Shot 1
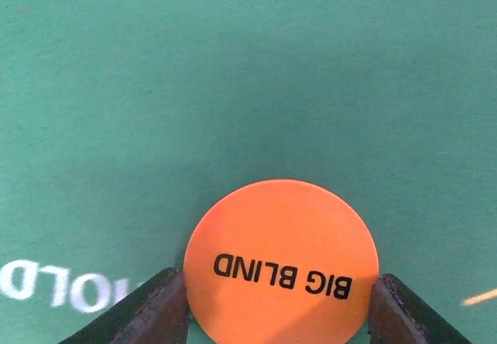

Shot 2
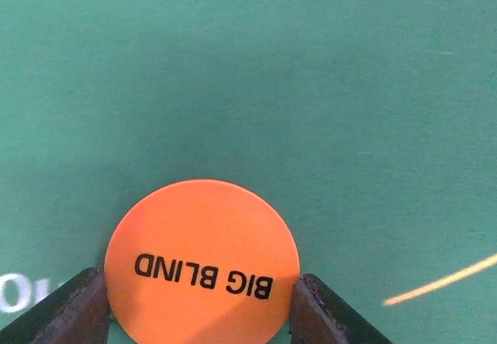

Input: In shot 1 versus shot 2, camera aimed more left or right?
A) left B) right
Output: A)
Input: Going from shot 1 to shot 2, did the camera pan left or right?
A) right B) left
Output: A)
